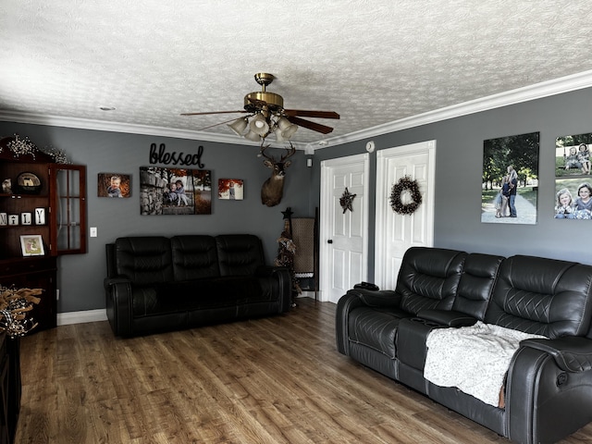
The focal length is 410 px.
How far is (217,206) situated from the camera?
6047 mm

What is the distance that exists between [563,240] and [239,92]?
3094 mm

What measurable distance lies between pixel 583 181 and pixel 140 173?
491 cm

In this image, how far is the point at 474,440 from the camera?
2613 millimetres

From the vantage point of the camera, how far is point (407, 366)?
3.22 meters

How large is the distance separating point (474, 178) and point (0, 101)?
16.0 ft

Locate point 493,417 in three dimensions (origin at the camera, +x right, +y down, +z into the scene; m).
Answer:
(1.25, 1.23, 2.59)

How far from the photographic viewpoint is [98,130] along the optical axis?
205 inches

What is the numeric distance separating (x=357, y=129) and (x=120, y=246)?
3.37m

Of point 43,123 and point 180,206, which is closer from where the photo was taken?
point 43,123

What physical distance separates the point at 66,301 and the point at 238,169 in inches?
113

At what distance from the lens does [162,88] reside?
12.1 ft

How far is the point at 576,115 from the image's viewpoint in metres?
3.34

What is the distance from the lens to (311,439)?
260cm

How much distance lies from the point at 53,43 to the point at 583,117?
13.0 ft

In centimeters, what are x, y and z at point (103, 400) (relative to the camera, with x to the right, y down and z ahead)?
(-145, 135, 309)

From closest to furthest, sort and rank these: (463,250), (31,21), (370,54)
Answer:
1. (31,21)
2. (370,54)
3. (463,250)

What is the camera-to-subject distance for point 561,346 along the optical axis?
251 centimetres

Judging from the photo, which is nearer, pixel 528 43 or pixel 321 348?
pixel 528 43

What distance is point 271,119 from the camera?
3186 millimetres

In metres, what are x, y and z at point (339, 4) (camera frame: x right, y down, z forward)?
(0.22, -1.14, 2.14)

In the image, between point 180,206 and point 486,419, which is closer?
point 486,419

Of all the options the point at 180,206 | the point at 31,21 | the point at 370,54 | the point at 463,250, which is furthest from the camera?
the point at 180,206
